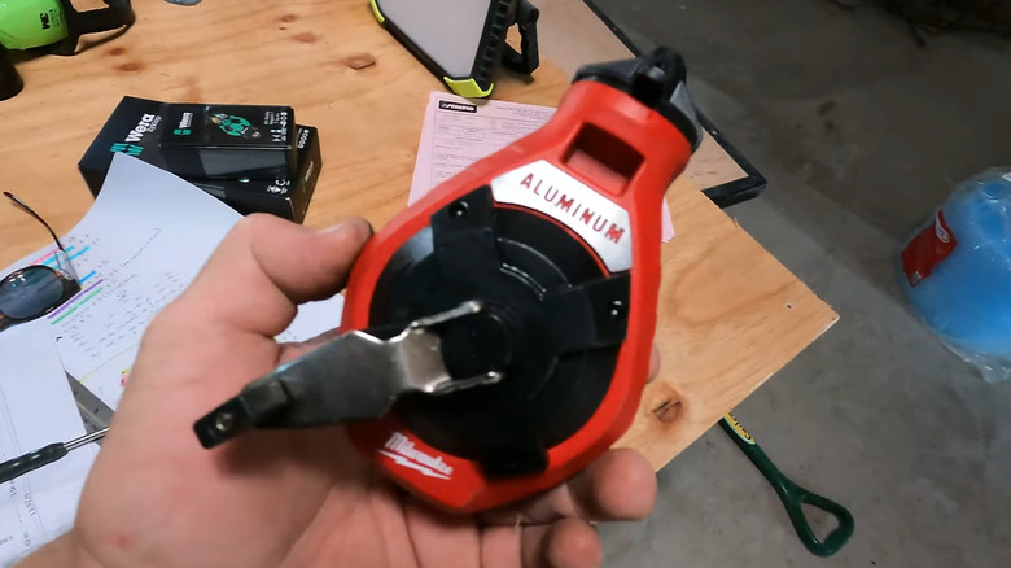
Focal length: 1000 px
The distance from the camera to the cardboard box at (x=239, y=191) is 77 centimeters.
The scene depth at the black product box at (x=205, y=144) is 76 centimeters.
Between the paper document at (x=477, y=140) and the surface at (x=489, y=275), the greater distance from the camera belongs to the paper document at (x=477, y=140).
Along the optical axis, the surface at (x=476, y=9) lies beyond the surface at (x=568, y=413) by 35 centimeters.
